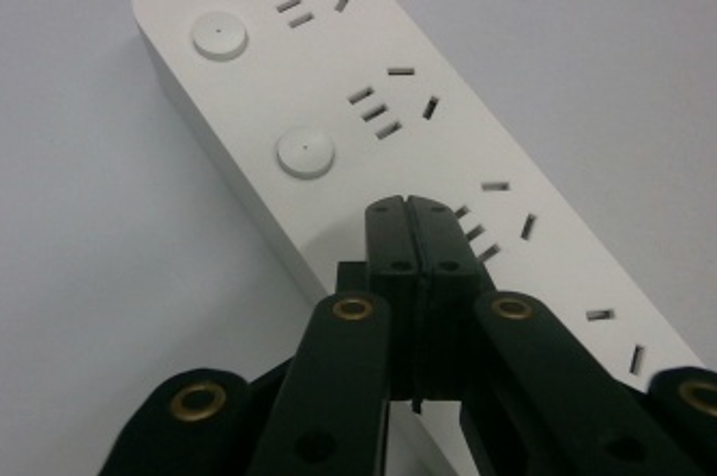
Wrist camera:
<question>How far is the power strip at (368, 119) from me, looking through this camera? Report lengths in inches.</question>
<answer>5.1</answer>
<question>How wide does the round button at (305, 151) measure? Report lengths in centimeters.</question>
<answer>1.4</answer>
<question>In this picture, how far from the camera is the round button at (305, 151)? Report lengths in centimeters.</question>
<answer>12.1</answer>
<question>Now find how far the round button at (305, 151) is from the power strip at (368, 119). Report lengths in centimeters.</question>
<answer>2.1</answer>
